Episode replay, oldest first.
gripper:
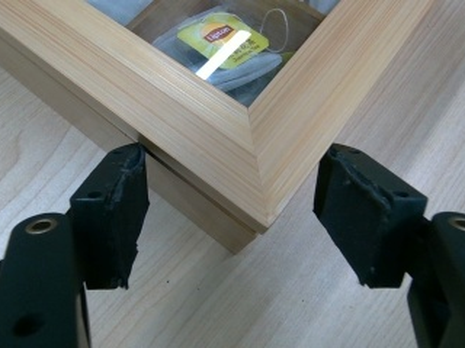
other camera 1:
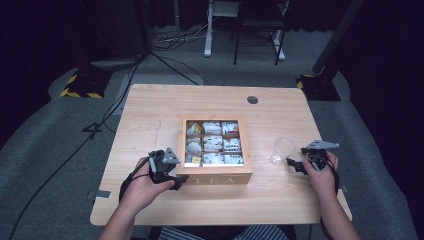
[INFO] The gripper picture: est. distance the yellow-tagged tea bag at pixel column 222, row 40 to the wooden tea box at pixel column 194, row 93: 37mm
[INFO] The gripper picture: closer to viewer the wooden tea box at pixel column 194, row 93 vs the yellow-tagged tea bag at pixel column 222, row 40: the wooden tea box
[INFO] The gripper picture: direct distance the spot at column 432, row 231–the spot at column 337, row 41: 75mm
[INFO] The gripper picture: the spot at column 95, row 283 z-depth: 79mm
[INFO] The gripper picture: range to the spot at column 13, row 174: 166mm
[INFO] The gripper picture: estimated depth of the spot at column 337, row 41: 116mm
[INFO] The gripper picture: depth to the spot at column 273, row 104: 105mm
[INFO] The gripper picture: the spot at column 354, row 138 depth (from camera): 187mm
